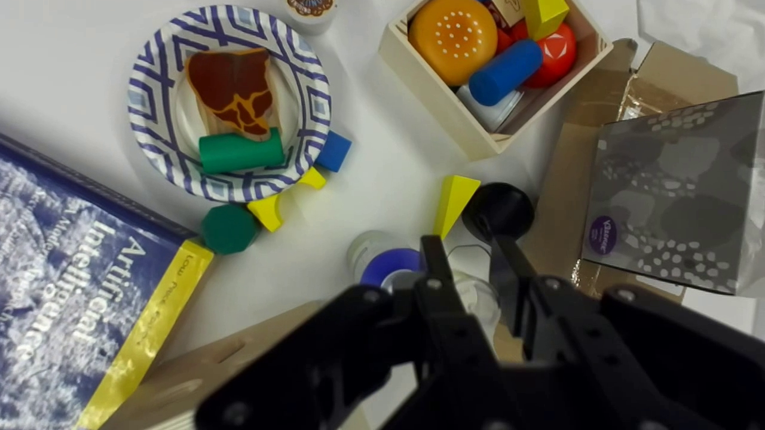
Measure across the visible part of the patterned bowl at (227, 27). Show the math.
Actual size ≈ 14.9 cm
Opposite edges: (128, 103), (330, 103)
Size in the image = 330 − 128 = 202 px
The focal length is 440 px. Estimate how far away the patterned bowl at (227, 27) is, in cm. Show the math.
Distance = focal length × actual size ÷ size in the image = 440 × 14.9 ÷ 202 = 32.5 cm
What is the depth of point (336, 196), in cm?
39.2
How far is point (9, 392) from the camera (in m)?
0.30
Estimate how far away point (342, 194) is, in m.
0.39
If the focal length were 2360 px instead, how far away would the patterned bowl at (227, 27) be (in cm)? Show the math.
Distance = focal length × actual size ÷ size in the image = 2360 × 14.9 ÷ 202 = 174.1 cm
